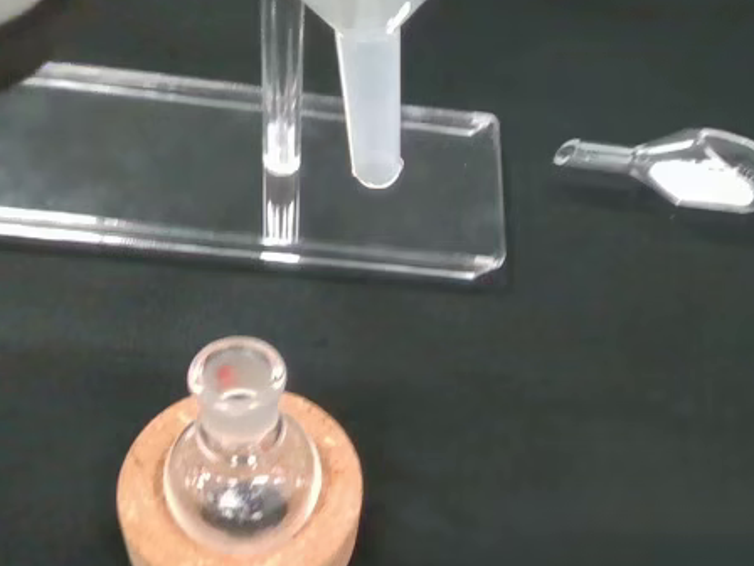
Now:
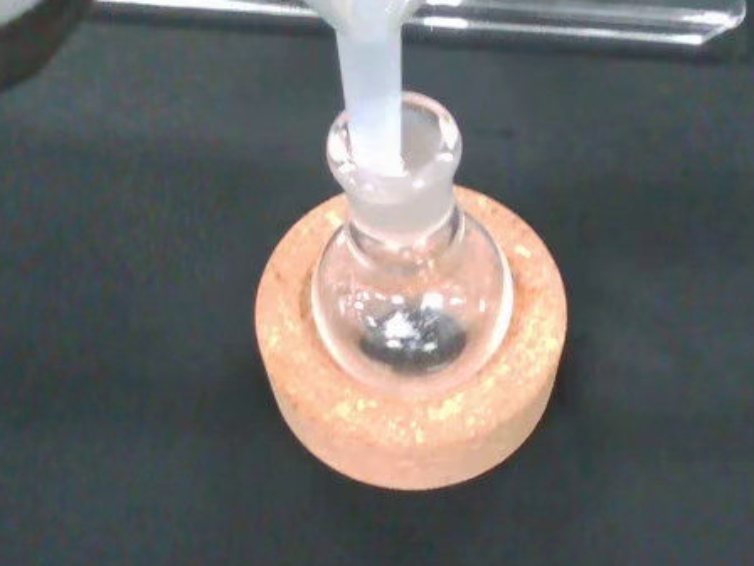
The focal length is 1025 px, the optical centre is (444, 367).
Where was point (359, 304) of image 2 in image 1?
[201, 483]
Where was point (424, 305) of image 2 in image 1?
[253, 484]
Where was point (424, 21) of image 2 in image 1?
[261, 255]
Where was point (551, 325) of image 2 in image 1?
[350, 499]
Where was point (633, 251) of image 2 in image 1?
[419, 437]
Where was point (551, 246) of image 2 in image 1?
[352, 436]
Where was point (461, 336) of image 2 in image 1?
[282, 507]
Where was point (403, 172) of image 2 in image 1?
[243, 396]
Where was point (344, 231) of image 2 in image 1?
[193, 429]
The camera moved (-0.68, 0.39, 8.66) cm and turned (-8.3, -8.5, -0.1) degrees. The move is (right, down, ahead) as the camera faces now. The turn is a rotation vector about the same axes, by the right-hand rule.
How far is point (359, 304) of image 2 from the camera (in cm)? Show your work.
Match in image 1: (201, 483)
Lens distortion: small
Corrected for the turn = (201, 483) rotated by (8.3, 8.5, 0.1) degrees = (358, 333)
Shift in y = 333 - 304 = 29 px
Pixels from centre = 333 - 367 = -34 px
Depth = (focal length * move down - pixels from centre * move ahead) / shift = (1025 * 0.39 - (-34) * 8.66) / 29 = (399.75 - (-294.44)) / 29 = 694.19 / 29 = 23.9 cm
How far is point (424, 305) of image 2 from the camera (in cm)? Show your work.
Match in image 1: (253, 484)
Lens distortion: small
Corrected for the turn = (253, 484) rotated by (8.3, 8.5, 0.1) degrees = (408, 334)
Shift in y = 334 - 305 = 29 px
Pixels from centre = 334 - 367 = -33 px
Depth = (focal length * move down - pixels from centre * move ahead) / shift = (1025 * 0.39 - (-33) * 8.66) / 29 = (399.75 - (-285.78)) / 29 = 685.53 / 29 = 23.6 cm
